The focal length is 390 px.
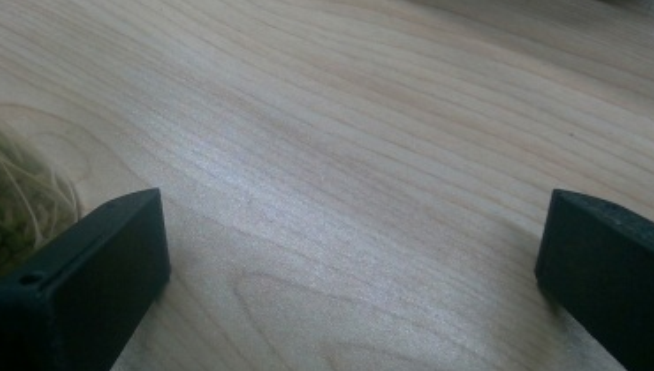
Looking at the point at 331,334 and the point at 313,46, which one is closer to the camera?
the point at 331,334

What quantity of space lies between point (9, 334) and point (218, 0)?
0.11 metres

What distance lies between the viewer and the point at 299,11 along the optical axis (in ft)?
0.41

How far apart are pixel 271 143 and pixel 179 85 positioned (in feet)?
0.11

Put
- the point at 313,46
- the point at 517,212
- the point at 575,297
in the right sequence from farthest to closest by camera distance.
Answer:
the point at 313,46, the point at 517,212, the point at 575,297

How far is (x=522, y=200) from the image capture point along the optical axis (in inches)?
3.74

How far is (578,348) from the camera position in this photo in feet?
0.27

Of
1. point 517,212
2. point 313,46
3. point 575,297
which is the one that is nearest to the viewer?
point 575,297

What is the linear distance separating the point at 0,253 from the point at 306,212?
6.0 centimetres

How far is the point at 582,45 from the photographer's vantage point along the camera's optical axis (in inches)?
4.64

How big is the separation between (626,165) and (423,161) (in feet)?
0.17

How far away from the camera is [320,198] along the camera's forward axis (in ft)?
0.31

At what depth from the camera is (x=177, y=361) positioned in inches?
3.12

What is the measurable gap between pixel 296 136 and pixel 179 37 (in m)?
0.05

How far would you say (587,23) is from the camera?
122 mm

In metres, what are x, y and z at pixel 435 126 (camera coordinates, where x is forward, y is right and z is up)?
(0.104, 0.029, 0.016)

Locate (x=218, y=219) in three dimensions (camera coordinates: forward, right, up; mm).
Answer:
(92, -26, -8)

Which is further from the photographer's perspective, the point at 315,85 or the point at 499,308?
the point at 315,85

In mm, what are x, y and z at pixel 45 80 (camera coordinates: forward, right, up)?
(111, -84, 31)

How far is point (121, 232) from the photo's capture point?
0.06m

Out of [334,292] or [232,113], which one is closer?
[334,292]

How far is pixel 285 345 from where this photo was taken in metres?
0.08
